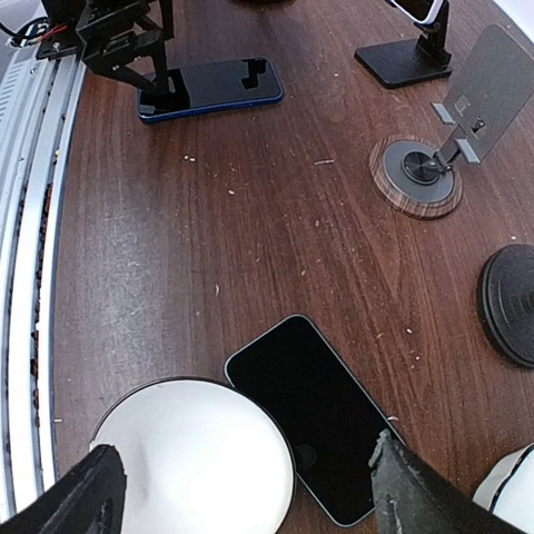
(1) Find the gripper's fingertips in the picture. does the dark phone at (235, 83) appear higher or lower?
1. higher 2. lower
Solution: 1
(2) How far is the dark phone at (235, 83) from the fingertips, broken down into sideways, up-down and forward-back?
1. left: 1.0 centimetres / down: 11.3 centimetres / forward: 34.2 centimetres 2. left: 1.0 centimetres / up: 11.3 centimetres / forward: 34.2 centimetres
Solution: 2
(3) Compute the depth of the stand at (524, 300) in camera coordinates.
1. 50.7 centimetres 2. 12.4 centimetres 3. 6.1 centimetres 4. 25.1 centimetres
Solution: 4
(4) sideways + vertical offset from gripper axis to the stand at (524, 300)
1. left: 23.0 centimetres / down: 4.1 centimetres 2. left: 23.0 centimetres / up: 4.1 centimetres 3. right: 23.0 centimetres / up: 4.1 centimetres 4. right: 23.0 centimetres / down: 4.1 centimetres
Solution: 4
